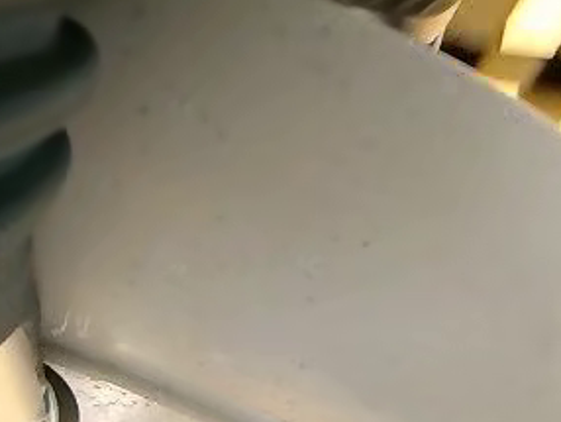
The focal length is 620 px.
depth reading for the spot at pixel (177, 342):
96 mm
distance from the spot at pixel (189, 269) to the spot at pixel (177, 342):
12 mm
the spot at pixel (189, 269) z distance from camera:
94 mm
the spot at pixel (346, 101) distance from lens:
97 mm
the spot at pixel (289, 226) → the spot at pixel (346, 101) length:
19 mm
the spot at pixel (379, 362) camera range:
99 mm
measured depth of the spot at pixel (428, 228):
99 mm
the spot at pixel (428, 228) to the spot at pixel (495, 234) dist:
10 mm
